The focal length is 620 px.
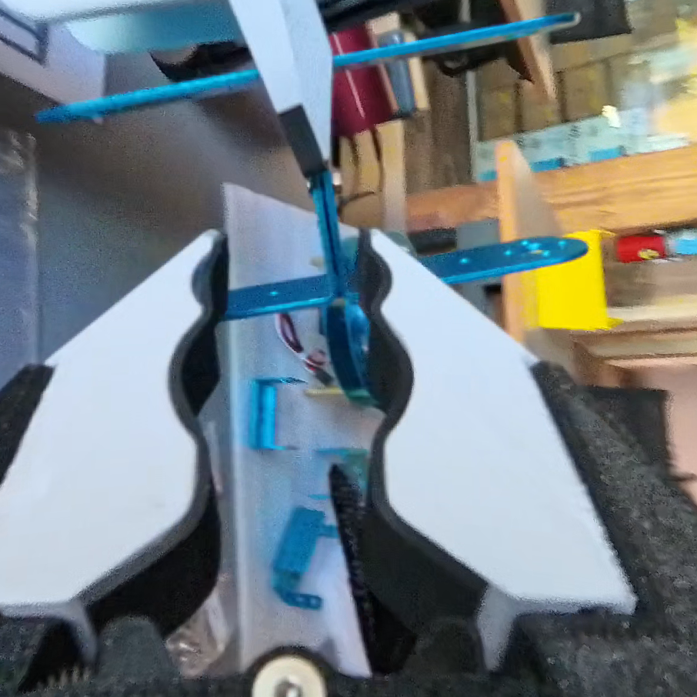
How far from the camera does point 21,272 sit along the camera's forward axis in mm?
246

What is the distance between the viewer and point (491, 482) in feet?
0.257

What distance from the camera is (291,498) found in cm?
42.7

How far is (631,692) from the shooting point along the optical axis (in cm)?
6.0

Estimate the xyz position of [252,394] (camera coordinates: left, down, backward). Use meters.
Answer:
(0.064, 0.026, -0.386)

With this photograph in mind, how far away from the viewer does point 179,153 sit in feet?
1.112

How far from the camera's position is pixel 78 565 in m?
0.065

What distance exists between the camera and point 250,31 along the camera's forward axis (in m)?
0.114

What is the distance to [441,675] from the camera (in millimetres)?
60

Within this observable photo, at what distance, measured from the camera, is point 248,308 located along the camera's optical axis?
0.513 ft
